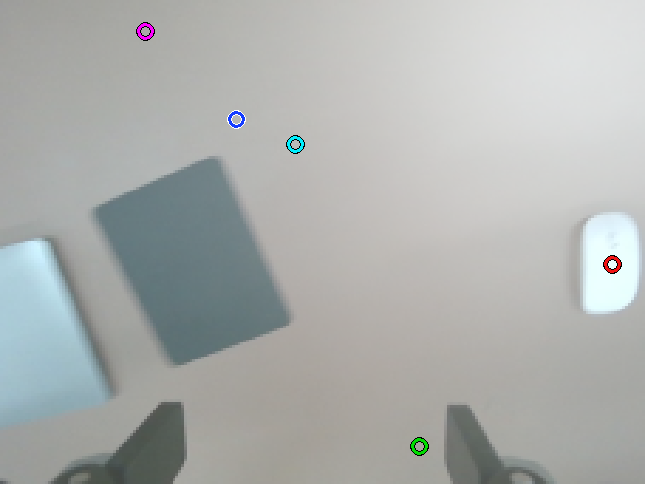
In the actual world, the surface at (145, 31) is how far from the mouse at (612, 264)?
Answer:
Around 21.7 inches.
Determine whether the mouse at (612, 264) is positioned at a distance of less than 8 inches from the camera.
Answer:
No.
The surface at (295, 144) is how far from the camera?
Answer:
Around 19.1 inches.
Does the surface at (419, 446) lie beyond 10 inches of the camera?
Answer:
Yes.
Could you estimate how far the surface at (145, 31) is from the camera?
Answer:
Around 18.8 inches.
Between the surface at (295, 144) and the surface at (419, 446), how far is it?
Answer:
Around 15.5 inches.
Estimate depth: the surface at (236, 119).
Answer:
Around 19.1 inches.
